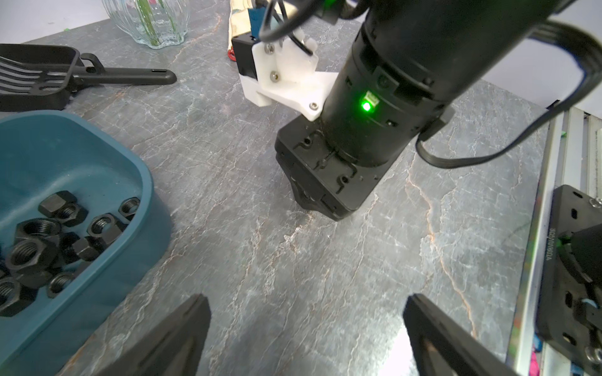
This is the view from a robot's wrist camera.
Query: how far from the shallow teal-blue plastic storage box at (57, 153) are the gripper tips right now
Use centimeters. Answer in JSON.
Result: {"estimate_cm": 26.6}
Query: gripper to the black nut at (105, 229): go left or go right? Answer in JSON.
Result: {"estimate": "left"}
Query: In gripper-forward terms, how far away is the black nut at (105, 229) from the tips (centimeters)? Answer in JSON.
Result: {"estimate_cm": 9.0}
